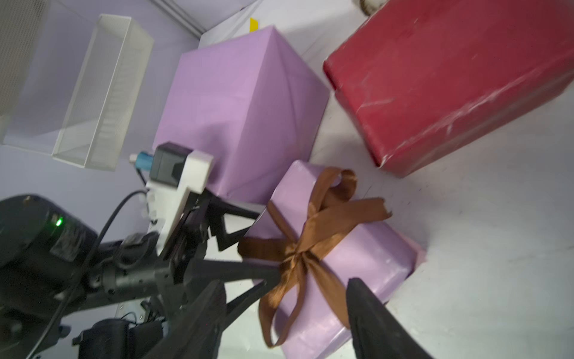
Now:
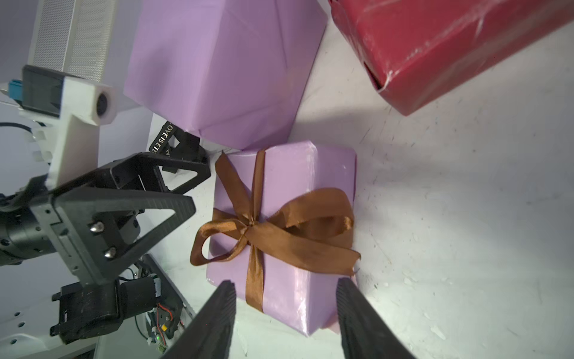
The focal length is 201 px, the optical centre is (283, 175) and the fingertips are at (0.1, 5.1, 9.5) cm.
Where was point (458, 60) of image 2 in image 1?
[437, 146]
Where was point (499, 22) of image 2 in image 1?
[464, 126]
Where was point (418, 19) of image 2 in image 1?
[404, 119]
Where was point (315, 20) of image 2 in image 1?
[320, 95]
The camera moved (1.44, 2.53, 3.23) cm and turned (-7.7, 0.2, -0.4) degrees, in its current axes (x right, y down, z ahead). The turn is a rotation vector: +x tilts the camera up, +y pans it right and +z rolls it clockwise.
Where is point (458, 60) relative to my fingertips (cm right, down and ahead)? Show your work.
In image 1: (437, 146)
Lens distortion: small, but non-square pixels can throw off triangulation
Depth ≈ 12.7 cm
Right of the camera ≈ 11.1 cm
Down from the camera ≈ -6.7 cm
From the fingertips = (right, down, depth) − fingertips = (11.1, -6.7, 12.7) − (0.1, 5.1, 9.5) = (11.0, -11.8, 3.2) cm
Between the fingers? no
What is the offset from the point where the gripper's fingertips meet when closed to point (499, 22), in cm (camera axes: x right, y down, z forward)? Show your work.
In image 1: (464, 126)
Lens distortion: small
With the camera's turn undone = (464, 126) rotated by (7.7, -0.2, 0.4) degrees = (471, 98)
Parallax in y = 98 − 22 = 76 px
Pixels from centre = 98 − 175 = -77 px
Depth = (focal length × move down − pixels from centre × move ahead) / parallax = (201 × 2.53 − (-77) × 3.23) / 76 = (508.53 − (-248.71)) / 76 = 757.24 / 76 = 10.0 cm
Right of the camera ≈ 10.8 cm
Down from the camera ≈ -7.1 cm
From the fingertips = (right, down, depth) − fingertips = (10.8, -7.1, 10.0) − (0.1, 5.1, 9.5) = (10.7, -12.2, 0.5) cm
Between the fingers? no
